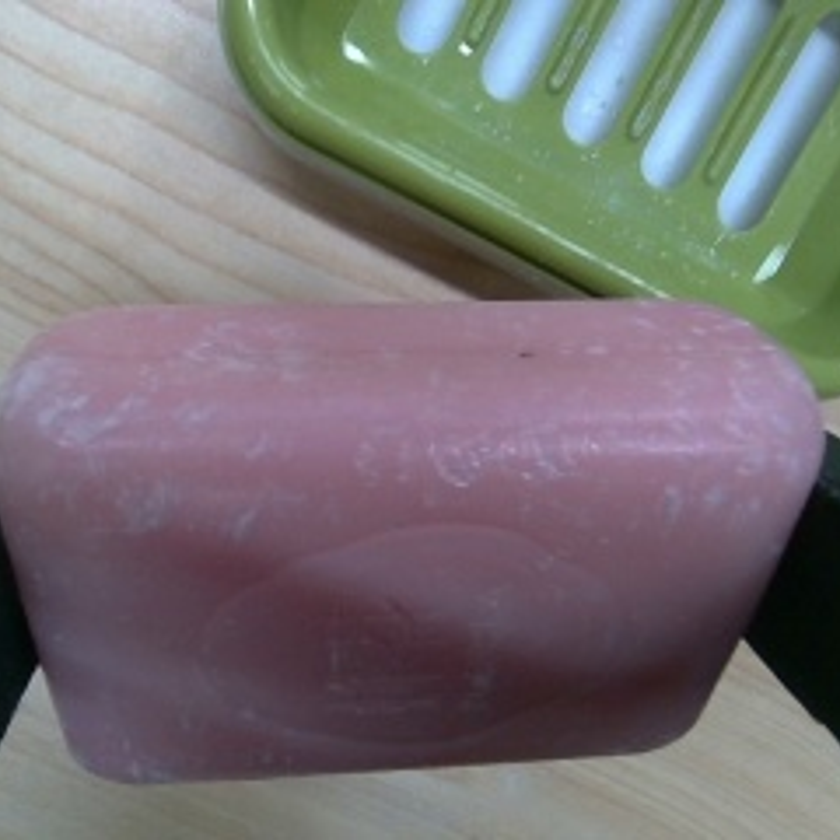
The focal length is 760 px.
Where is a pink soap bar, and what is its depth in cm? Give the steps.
Location: (397, 530)
Opposite edges: (10, 548), (787, 528)
Size in the image = √((787 − 10)² + (548 − 528)²) = 777 px
Actual size ≈ 6.9 cm
Depth = focal length × actual size / size in the image = 760 × 6.9 / 777 = 6.7 cm
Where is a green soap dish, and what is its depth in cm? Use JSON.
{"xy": [771, 159], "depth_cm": 14.4}
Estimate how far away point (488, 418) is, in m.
0.062
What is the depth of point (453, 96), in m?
0.141
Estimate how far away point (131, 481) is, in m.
0.061
